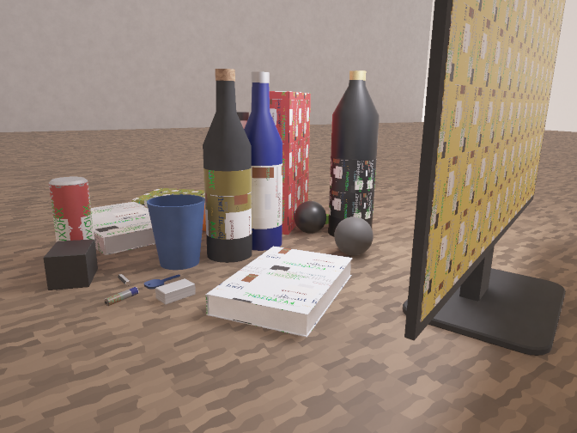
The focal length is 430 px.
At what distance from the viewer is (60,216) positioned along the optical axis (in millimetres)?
664

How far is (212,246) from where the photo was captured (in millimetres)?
712

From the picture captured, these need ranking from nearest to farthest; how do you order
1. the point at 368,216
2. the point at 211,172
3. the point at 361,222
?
the point at 211,172, the point at 361,222, the point at 368,216

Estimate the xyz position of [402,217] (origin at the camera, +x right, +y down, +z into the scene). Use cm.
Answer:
(26.3, 0.3, 99.1)

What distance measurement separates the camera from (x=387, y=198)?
46.88 inches

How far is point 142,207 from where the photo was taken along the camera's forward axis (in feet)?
3.050

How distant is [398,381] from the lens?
16.26 inches

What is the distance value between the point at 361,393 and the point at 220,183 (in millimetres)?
393

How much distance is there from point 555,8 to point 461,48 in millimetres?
457

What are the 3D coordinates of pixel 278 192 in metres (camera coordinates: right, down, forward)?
(-0.017, -0.043, 0.757)

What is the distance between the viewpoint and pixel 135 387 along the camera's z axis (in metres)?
0.405

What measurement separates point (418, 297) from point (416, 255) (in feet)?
0.103

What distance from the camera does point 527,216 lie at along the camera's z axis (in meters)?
1.011

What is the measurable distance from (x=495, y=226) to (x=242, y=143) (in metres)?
0.380

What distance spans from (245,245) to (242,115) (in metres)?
0.307

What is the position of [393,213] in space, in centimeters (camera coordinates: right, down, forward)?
(25.2, -0.7, 102.8)

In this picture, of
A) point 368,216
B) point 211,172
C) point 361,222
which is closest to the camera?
point 211,172

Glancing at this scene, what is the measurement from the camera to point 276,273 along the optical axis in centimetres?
59.4

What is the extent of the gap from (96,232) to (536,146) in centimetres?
75.0

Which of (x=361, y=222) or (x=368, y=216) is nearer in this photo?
(x=361, y=222)

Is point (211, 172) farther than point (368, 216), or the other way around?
point (368, 216)

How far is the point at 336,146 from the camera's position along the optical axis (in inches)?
31.65
